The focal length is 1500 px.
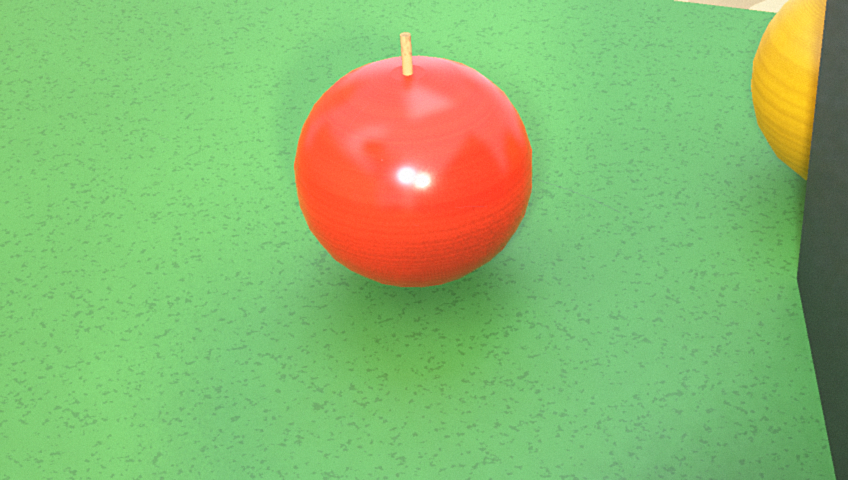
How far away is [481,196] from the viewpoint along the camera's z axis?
35.3 cm

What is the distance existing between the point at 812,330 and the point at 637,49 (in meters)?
0.16

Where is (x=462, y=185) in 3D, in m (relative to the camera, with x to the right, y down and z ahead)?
(0.009, -0.013, 0.350)

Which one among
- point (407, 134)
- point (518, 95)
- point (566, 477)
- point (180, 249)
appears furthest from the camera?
point (518, 95)

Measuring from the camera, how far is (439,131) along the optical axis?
350 millimetres

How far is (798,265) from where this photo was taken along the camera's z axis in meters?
0.38

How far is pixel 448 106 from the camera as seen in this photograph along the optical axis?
35.4cm

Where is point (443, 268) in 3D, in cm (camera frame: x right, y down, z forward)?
(0.5, 0.7, 36.2)

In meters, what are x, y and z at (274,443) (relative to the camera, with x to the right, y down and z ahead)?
(-0.033, 0.045, 0.335)

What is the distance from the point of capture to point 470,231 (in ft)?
1.17

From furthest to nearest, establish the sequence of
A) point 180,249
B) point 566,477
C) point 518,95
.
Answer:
1. point 518,95
2. point 180,249
3. point 566,477

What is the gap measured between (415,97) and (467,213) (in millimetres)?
30

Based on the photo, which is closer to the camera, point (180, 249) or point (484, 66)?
point (180, 249)

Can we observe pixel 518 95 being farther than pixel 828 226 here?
Yes

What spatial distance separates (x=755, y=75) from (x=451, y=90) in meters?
0.09

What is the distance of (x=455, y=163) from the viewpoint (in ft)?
1.15

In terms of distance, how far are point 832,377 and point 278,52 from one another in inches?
9.47

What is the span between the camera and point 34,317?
0.38m

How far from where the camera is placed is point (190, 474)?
0.33 m

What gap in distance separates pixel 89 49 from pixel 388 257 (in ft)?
0.64

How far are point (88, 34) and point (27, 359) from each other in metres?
0.18

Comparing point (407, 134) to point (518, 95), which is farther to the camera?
point (518, 95)

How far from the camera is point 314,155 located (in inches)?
14.16
